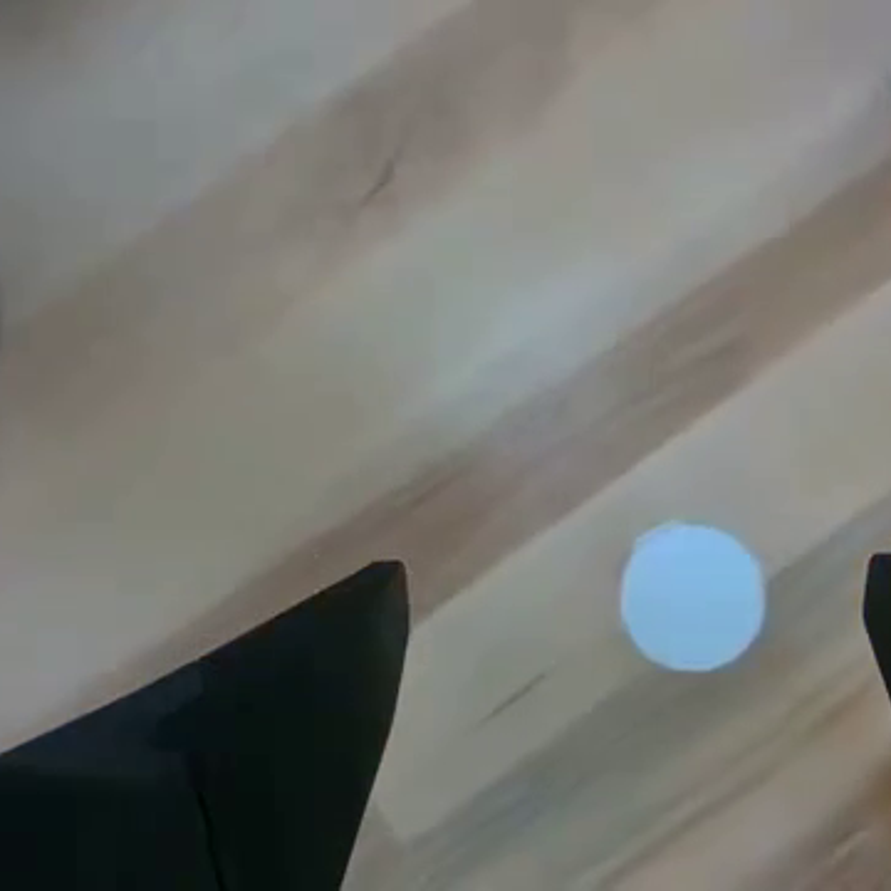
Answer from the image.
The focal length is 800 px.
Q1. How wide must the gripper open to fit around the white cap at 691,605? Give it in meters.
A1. 0.028 metres

